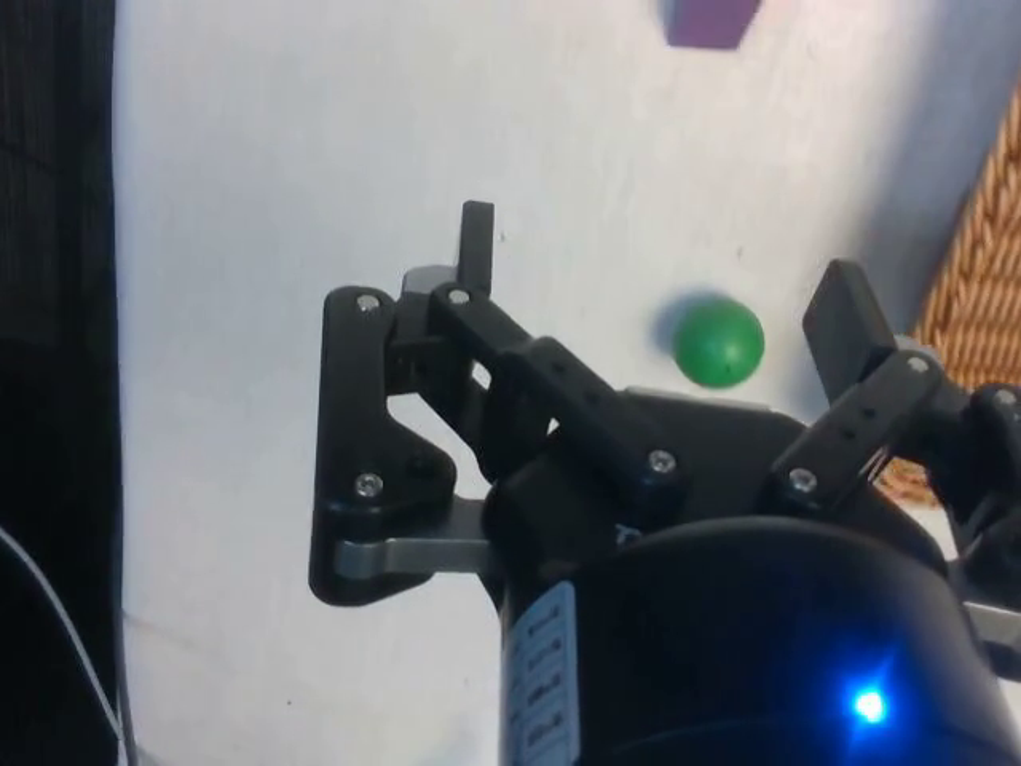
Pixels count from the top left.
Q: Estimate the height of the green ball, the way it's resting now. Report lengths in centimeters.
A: 4
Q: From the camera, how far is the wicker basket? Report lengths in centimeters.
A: 43
